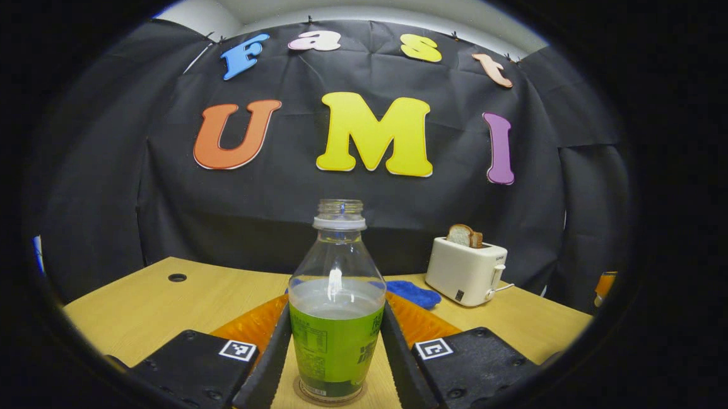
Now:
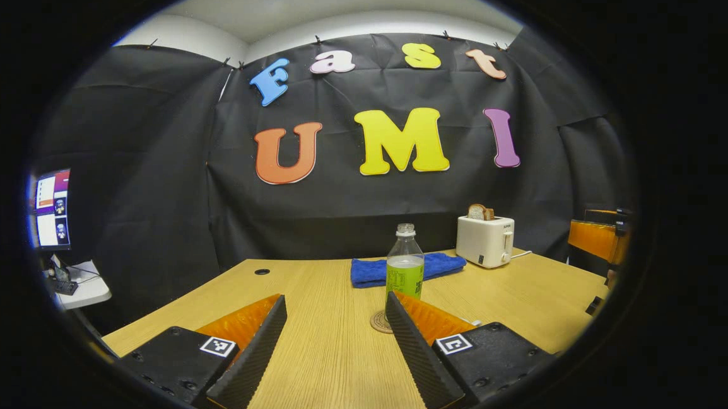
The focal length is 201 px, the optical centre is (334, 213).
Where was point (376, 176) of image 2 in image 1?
[336, 172]
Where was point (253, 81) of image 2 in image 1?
[225, 54]
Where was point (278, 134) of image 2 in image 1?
[229, 110]
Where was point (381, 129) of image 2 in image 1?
[352, 114]
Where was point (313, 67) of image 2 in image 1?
[292, 43]
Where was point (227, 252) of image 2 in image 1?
[154, 245]
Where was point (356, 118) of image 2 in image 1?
[324, 98]
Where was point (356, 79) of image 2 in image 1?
[337, 59]
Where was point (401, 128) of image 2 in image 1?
[379, 117]
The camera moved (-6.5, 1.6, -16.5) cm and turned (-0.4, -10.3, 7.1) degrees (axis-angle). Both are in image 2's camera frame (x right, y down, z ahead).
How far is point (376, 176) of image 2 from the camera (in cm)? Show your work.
Match in image 1: (336, 172)
Lens distortion: small
Corrected for the turn = (336, 172) rotated by (0.4, 10.3, -7.1) degrees = (367, 168)
Parallax in x = 367 - 376 = -9 px, too small to triangulate
Depth by eye ≈ 67.6 cm
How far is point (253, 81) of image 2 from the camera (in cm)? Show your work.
Match in image 1: (225, 54)
Lens distortion: too large to triangulate
Depth by eye ≈ 78.2 cm
